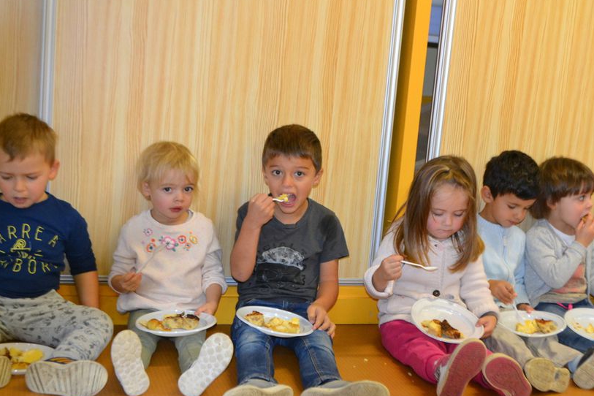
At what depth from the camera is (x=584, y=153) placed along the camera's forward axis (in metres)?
2.94

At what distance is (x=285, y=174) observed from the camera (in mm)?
2243

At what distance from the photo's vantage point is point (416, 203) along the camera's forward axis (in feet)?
7.44

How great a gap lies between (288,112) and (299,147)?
0.37 metres

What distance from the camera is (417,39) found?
8.71ft

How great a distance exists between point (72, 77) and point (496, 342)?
1.75m

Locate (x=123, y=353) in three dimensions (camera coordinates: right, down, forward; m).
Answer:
(-0.47, 0.42, 1.79)

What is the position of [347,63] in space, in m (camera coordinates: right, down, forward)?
(0.20, -0.53, 2.60)

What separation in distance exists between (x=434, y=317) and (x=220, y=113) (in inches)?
43.1

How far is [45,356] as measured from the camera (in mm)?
1950

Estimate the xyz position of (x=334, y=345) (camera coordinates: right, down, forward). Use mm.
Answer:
(146, 566, 2488)

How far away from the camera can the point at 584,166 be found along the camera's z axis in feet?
8.65

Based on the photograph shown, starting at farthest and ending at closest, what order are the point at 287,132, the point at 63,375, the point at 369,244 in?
the point at 369,244 > the point at 287,132 > the point at 63,375

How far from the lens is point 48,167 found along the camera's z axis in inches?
83.4

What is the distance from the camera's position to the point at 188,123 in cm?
246

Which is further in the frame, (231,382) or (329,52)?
(329,52)

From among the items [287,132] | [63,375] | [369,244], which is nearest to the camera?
[63,375]

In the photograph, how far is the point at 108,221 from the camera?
8.03 ft

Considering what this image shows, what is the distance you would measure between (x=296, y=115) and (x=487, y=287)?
3.22ft

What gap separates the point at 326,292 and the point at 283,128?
1.98ft

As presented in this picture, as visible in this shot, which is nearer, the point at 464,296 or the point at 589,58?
the point at 464,296

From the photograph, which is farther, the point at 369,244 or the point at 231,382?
the point at 369,244

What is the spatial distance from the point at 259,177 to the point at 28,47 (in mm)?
942
